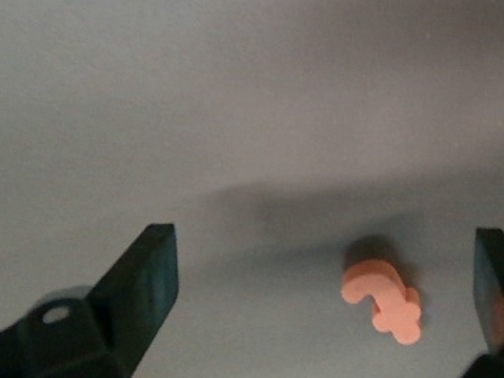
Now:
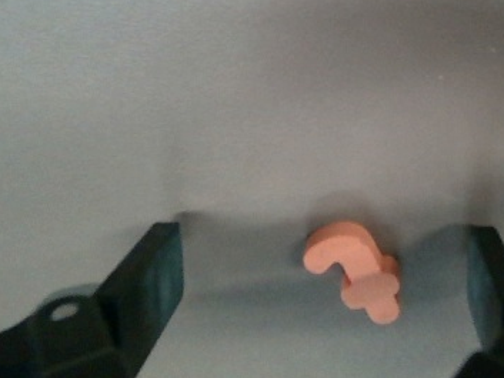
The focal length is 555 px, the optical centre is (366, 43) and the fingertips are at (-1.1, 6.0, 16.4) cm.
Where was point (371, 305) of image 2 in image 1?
[397, 329]
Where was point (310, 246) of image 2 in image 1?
[346, 281]
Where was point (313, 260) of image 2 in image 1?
[349, 292]
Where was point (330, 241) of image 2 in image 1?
[364, 277]
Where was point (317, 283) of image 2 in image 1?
[351, 308]
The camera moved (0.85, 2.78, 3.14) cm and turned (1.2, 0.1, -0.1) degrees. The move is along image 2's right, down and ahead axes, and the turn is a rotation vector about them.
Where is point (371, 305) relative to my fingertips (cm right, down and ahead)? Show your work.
Same point in image 1: (397, 329)
Lens distortion: small
Without the rotation = (397, 329) rotated by (-1.2, -0.1, 0.1) degrees = (396, 344)
Disparity in y = 344 − 305 = 39 px
Pixels from centre = 344 − 43 = 301 px
Depth = (focal length × move down − pixels from centre × move ahead) / disparity = (555 × 2.78 − 301 × 3.14) / 39 = (1542.9 − 945.14) / 39 = 597.76 / 39 = 15.3 cm
Right of the camera = (x − centre x) × depth / focal length = (371 − 366) × 15.3 / 555 = 0.1 cm
Down from the camera = (y − centre y) × depth / focal length = (305 − 43) × 15.3 / 555 = 7.2 cm
Offset = (right, down, depth) − fingertips = (0.1, 7.2, 15.3) − (-1.1, 6.0, 16.4) = (1.2, 1.2, -1.1) cm
Is that point where the fingertips would close? maybe
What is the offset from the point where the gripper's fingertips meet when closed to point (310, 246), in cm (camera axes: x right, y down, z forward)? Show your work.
Same point in image 1: (346, 281)
Lens distortion: small
Without the rotation = (346, 281) rotated by (-1.2, -0.1, 0.1) degrees = (344, 295)
Disparity in y = 295 − 246 = 49 px
Pixels from centre = 295 − 43 = 252 px
Depth = (focal length × move down − pixels from centre × move ahead) / disparity = (555 × 2.78 − 252 × 3.14) / 49 = (1542.9 − 791.28) / 49 = 751.62 / 49 = 15.3 cm
Right of the camera = (x − centre x) × depth / focal length = (310 − 366) × 15.3 / 555 = -1.5 cm
Down from the camera = (y − centre y) × depth / focal length = (246 − 43) × 15.3 / 555 = 5.6 cm
Offset = (right, down, depth) − fingertips = (-1.5, 5.6, 15.3) − (-1.1, 6.0, 16.4) = (-0.4, -0.4, -1.1) cm
Is that point where the fingertips would close? yes
